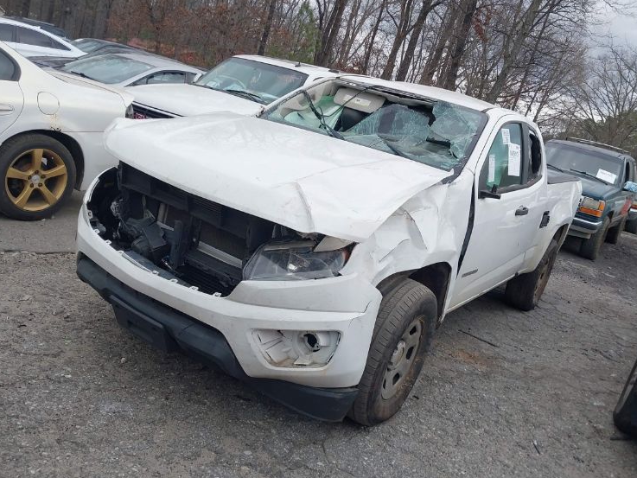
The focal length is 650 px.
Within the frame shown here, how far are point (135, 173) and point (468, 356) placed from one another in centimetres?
290

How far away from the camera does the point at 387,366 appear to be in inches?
133

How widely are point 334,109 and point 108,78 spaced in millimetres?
5704

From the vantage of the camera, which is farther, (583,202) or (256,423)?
(583,202)

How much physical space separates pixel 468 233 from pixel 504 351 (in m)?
1.73

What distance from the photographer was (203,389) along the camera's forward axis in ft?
11.9

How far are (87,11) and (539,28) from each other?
29.5 meters

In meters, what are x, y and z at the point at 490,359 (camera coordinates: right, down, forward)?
(1.35, 0.94, 5.07)

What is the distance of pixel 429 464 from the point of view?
11.1 ft

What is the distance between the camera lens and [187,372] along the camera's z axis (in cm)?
377

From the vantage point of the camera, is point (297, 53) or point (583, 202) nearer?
point (583, 202)

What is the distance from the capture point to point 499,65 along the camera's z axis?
2219cm

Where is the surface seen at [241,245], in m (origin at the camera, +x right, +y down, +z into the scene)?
(-0.39, 0.03, 3.26)

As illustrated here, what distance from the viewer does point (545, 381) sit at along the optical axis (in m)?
4.89

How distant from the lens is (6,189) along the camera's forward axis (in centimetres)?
538

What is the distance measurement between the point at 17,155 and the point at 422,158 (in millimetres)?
3393

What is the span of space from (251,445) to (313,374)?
55 cm

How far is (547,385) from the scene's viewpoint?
4.81 meters

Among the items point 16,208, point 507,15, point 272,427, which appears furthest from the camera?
point 507,15

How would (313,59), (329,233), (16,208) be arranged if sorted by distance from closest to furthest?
(329,233) → (16,208) → (313,59)

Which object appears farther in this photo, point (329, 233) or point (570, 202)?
point (570, 202)

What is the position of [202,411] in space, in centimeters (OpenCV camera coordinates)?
(-61, 91, 340)

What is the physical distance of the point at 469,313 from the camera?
6078mm
